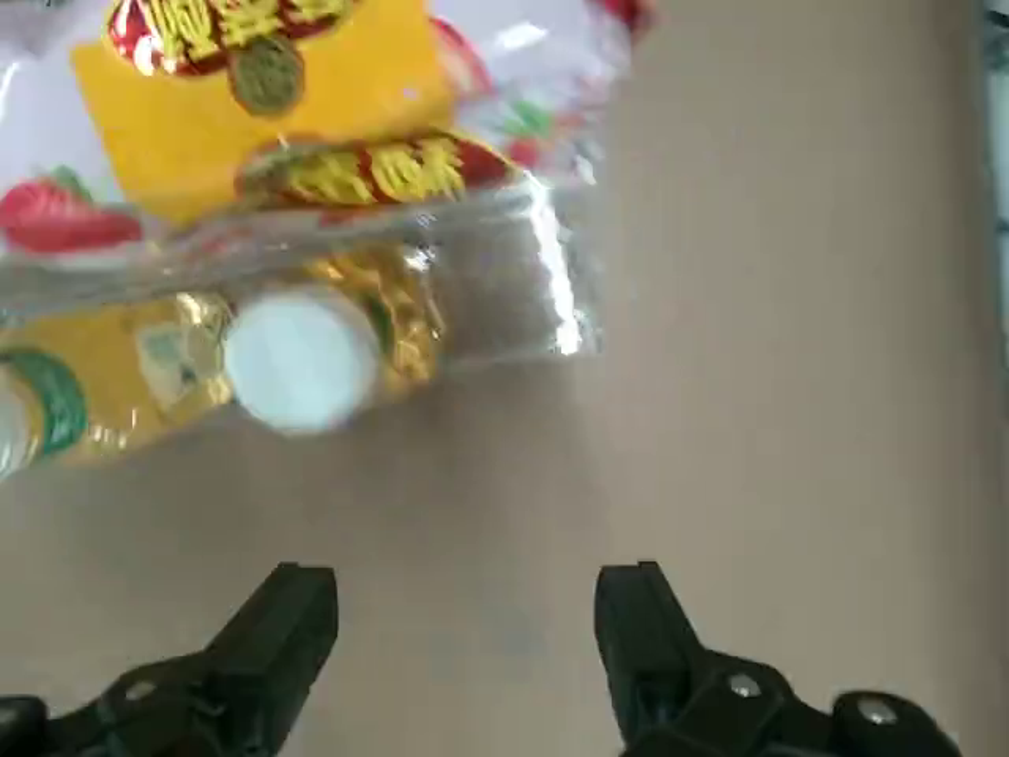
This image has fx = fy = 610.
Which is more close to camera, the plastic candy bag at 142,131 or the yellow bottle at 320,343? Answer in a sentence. For the plastic candy bag at 142,131 versus the yellow bottle at 320,343, closer to the camera is the plastic candy bag.
